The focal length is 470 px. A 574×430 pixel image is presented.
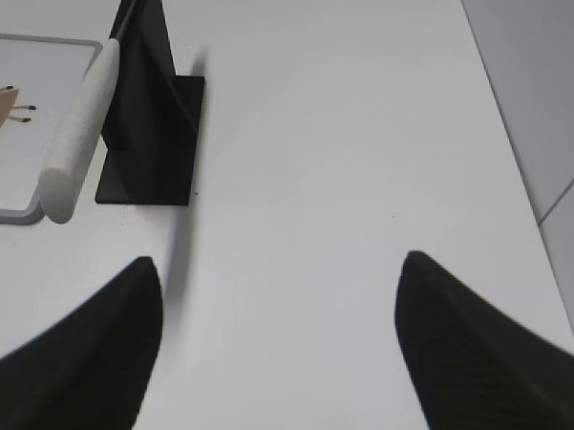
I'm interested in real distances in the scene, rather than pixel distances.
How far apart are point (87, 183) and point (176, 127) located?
9.2cm

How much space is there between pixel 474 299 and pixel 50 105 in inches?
17.95

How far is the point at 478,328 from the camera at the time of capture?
0.09 metres

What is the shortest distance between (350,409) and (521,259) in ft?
0.63

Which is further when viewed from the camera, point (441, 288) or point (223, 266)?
point (223, 266)

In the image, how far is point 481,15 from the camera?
522mm

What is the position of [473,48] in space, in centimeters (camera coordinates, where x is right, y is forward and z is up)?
(21.1, 52.7, 18.9)

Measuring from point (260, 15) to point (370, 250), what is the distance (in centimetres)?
31.6

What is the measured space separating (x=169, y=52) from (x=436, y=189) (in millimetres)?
286

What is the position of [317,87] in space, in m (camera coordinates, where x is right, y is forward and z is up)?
(0.032, 0.485, 0.133)

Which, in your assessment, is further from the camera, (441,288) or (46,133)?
(46,133)

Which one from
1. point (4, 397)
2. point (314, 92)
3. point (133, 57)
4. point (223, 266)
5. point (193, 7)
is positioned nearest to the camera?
point (4, 397)

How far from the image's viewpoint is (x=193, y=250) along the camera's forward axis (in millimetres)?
384

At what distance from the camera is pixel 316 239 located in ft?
1.30

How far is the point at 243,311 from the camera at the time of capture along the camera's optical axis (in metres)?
0.36

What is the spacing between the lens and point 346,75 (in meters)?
0.49

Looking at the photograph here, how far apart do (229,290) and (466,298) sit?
0.948 ft

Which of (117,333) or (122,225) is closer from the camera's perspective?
(117,333)

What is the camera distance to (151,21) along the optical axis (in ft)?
1.23

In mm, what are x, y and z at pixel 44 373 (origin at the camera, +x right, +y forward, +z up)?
(-36, 72, -24)

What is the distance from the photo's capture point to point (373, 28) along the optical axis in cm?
53.7

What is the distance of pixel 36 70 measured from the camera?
47.1 centimetres

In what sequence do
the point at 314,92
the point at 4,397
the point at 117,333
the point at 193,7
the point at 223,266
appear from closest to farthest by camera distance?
the point at 4,397, the point at 117,333, the point at 223,266, the point at 314,92, the point at 193,7
